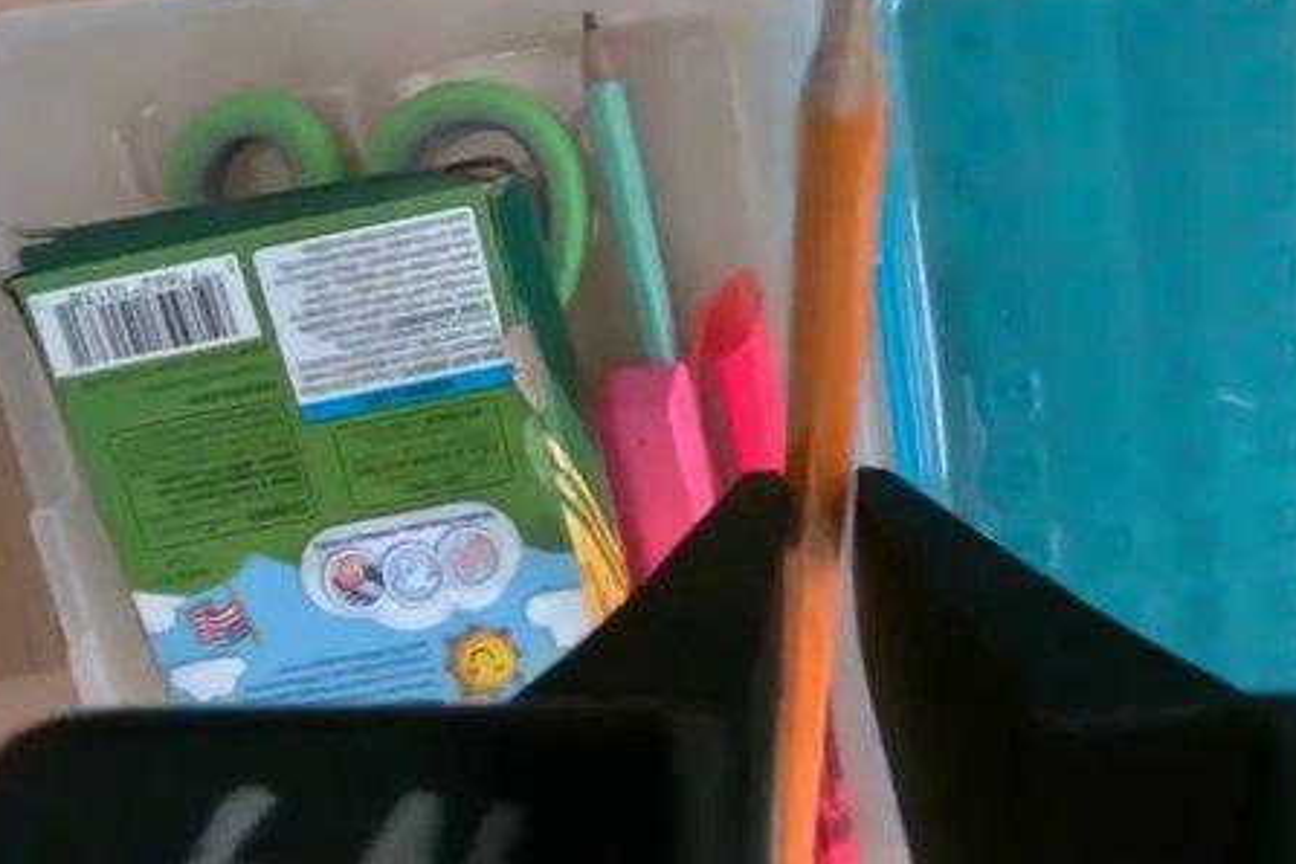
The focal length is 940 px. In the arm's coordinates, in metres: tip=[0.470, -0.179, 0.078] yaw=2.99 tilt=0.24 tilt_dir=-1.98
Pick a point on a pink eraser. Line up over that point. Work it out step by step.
Pink eraser: at (648, 445)
Where the gripper would land: (771, 402)
Offset right in the image ≈ -0.022 m
Offset up in the image ≈ -0.007 m
Image right, in the arm's axes = (cos(yaw), sin(yaw)) = (cos(2.99), sin(2.99)) = (-0.989, 0.151)
Image up, in the arm's axes = (-sin(yaw), cos(yaw)) = (-0.151, -0.989)
Move = offset right × image right + offset up × image up = -0.022 × (-0.989, 0.151) + (-0.007) × (-0.151, -0.989) = (0.023, 0.004) m
Goal = tip + move = (0.470, -0.179) + (0.023, 0.004) = (0.493, -0.175) m
Length of the move = √(0.023² + 0.004²) = 0.023 m
Lined up before moving (within 0.02 m)? 0.023 ≥ 0.02, so no
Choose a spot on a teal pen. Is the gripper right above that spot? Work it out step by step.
Teal pen: at (636, 233)
Where the gripper would land: (771, 402)
Offset right in the image ≈ -0.024 m
Offset up in the image ≈ 0.031 m
Image right, in the arm's axes = (cos(yaw), sin(yaw)) = (cos(2.99), sin(2.99)) = (-0.989, 0.151)
Image up, in the arm's axes = (-sin(yaw), cos(yaw)) = (-0.151, -0.989)
Move = offset right × image right + offset up × image up = -0.024 × (-0.989, 0.151) + 0.031 × (-0.151, -0.989) = (0.019, -0.034) m
Goal = tip + move = (0.470, -0.179) + (0.019, -0.034) = (0.489, -0.213) m
Length of the move = √(0.019² + (-0.034)²) = 0.039 m
Lined up (within 0.02 m)? 0.039 ≥ 0.02, so no
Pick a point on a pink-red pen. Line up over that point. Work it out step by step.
Pink-red pen: at (734, 360)
Where the gripper would land: (771, 402)
Offset right in the image ≈ -0.006 m
Offset up in the image ≈ 0.007 m
Image right, in the arm's axes = (cos(yaw), sin(yaw)) = (cos(2.99), sin(2.99)) = (-0.989, 0.151)
Image up, in the arm's axes = (-sin(yaw), cos(yaw)) = (-0.151, -0.989)
Move = offset right × image right + offset up × image up = -0.006 × (-0.989, 0.151) + 0.007 × (-0.151, -0.989) = (0.005, -0.008) m
Goal = tip + move = (0.470, -0.179) + (0.005, -0.008) = (0.475, -0.187) m
Length of the move = √(0.005² + (-0.008)²) = 0.009 m
Lined up before moving (within 0.02 m)? 0.009 < 0.02, so yes
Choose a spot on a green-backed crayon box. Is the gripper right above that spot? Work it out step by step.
Green-backed crayon box: at (288, 462)
Where the gripper would land: (771, 402)
Offset right in the image ≈ -0.075 m
Offset up in the image ≈ -0.003 m
Image right, in the arm's axes = (cos(yaw), sin(yaw)) = (cos(2.99), sin(2.99)) = (-0.989, 0.151)
Image up, in the arm's axes = (-sin(yaw), cos(yaw)) = (-0.151, -0.989)
Move = offset right × image right + offset up × image up = -0.075 × (-0.989, 0.151) + (-0.003) × (-0.151, -0.989) = (0.075, -0.008) m
Goal = tip + move = (0.470, -0.179) + (0.075, -0.008) = (0.545, -0.187) m
Length of the move = √(0.075² + (-0.008)²) = 0.075 m
Lined up (within 0.02 m)? 0.075 ≥ 0.02, so no
